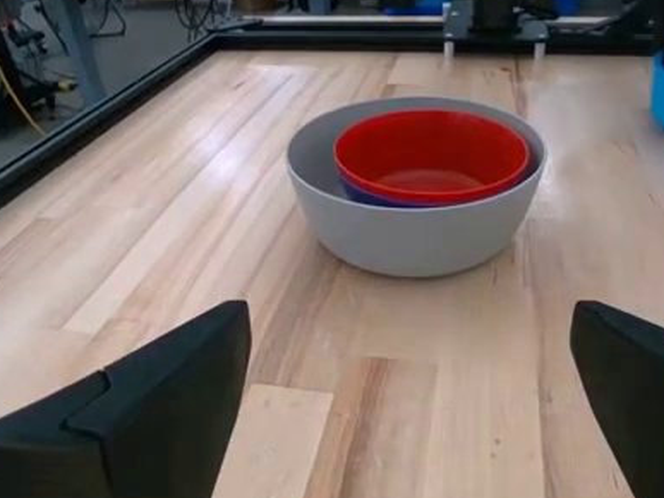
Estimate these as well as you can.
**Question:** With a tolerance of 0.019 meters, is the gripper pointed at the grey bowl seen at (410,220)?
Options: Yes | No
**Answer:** No

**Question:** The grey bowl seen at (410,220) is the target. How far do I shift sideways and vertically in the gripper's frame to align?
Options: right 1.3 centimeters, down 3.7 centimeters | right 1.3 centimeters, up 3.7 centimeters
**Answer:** right 1.3 centimeters, down 3.7 centimeters

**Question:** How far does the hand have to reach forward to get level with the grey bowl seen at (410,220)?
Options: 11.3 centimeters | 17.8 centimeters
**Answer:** 17.8 centimeters

